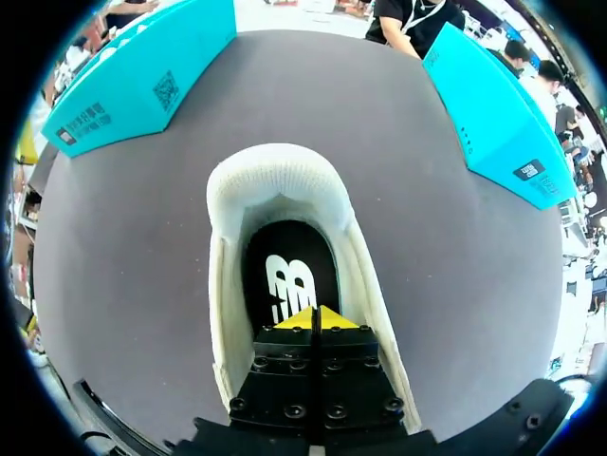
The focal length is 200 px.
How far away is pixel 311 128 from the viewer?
192mm

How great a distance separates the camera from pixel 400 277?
0.561 ft

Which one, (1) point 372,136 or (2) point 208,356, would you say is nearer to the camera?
(2) point 208,356

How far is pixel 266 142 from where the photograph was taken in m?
0.182

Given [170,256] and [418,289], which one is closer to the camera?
[170,256]

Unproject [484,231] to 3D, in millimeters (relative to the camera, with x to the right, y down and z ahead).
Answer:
(223, -3, 198)

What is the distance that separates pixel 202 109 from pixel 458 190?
33.8cm

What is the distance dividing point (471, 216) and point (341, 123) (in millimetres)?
197

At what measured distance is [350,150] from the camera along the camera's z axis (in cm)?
19.1

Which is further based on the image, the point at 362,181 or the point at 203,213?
the point at 362,181

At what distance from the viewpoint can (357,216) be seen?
0.177 m

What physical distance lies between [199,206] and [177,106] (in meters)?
0.166

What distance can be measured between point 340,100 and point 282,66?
4.49 inches

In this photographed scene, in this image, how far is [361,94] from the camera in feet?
0.706

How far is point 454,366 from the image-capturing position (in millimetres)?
158

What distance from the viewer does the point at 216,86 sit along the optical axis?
7.62 inches

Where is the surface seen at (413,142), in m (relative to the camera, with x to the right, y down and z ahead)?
(0.119, -0.112, 0.207)
